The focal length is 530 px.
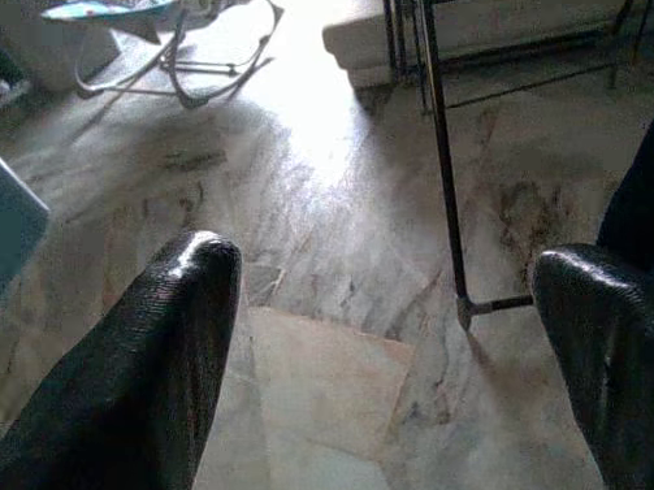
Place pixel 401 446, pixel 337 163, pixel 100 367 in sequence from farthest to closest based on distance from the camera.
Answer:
pixel 337 163 > pixel 401 446 > pixel 100 367

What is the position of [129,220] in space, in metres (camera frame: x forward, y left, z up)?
(1.264, 0.466, 0.059)

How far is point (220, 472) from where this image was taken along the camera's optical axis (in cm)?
81.8

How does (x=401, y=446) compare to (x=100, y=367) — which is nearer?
(x=100, y=367)

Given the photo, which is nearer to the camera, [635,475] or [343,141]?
[635,475]

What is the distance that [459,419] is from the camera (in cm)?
79.1

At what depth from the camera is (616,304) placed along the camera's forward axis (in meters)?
0.072

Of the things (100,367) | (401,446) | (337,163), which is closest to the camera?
(100,367)

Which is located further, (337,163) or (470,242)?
(337,163)

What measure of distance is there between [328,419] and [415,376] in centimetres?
15.5

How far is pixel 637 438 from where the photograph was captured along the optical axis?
6.7cm

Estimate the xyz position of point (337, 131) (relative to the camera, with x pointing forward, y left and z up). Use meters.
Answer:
(1.327, -0.027, 0.287)

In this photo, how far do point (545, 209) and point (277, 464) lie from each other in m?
0.682

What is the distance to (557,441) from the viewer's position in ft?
2.421

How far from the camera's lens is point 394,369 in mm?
866

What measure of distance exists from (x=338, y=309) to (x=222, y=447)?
0.984ft

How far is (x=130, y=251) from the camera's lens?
3.906ft

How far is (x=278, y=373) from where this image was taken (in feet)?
2.975

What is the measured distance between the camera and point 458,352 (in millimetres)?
859

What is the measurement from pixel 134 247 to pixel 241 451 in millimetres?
565

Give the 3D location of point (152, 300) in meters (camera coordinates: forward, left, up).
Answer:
(0.071, 0.023, -0.007)

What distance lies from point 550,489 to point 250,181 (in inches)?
35.16

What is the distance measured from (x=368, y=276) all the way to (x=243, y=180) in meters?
0.448
